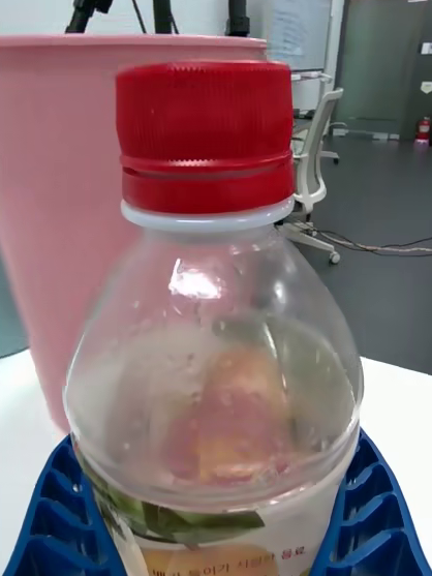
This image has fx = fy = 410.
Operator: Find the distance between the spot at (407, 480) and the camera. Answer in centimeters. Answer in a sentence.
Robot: The camera is 23.2 cm from the spot at (407, 480).
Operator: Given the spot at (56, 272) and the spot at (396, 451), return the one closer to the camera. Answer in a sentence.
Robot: The spot at (56, 272) sits closer.
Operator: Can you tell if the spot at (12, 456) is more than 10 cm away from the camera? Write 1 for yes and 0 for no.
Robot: 1
